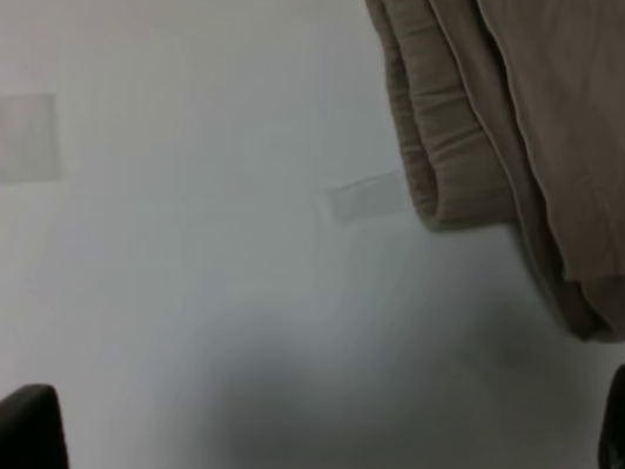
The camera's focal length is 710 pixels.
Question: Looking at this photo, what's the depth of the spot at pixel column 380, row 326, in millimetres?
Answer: Estimated at 272 millimetres.

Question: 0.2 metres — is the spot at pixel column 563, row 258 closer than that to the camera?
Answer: no

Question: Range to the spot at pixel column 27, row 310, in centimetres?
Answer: 23.4 centimetres or so.

